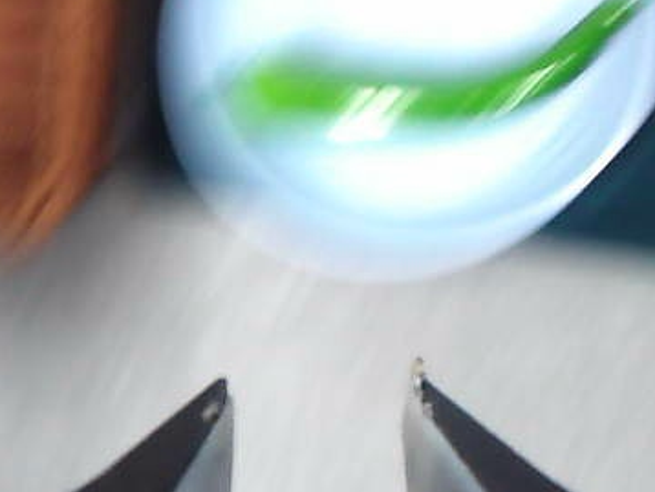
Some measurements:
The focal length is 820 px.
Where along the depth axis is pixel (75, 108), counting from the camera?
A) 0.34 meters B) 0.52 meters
A) 0.34 meters
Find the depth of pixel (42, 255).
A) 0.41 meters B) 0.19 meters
A) 0.41 meters
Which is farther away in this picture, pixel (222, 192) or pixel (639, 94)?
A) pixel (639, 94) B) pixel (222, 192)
B) pixel (222, 192)
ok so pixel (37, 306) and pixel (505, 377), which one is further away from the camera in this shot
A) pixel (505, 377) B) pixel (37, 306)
B) pixel (37, 306)
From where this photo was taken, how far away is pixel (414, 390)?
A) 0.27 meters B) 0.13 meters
B) 0.13 meters
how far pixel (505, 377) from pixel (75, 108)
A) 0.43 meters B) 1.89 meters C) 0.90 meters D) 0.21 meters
D) 0.21 meters
